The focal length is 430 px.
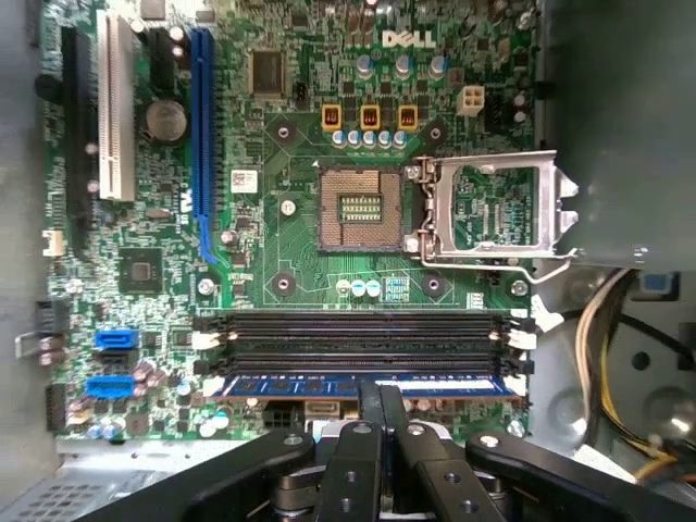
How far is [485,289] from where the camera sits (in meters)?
0.217

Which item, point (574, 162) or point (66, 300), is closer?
point (574, 162)

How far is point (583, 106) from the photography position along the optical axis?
0.186 meters

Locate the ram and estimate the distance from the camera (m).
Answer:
[339,386], 0.199 m

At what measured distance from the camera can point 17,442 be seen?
0.668ft

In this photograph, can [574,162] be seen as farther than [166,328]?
No

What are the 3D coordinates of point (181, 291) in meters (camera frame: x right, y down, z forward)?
(-0.085, 0.013, 0.217)

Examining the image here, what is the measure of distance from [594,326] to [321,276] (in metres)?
0.142

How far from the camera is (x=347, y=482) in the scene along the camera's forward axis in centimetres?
8.8

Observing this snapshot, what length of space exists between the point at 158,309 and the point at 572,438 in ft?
0.758

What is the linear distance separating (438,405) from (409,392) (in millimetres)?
30

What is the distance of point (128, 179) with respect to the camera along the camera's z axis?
0.208m

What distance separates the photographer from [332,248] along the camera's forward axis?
8.46 inches

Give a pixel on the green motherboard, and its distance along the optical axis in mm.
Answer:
(282, 235), 216 mm

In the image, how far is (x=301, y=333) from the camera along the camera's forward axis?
0.698ft

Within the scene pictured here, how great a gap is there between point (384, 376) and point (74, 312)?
160 millimetres

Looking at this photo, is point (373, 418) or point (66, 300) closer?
point (373, 418)

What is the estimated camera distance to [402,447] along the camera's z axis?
108 millimetres

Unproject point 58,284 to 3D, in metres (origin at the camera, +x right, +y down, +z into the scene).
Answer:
(-0.148, 0.010, 0.217)
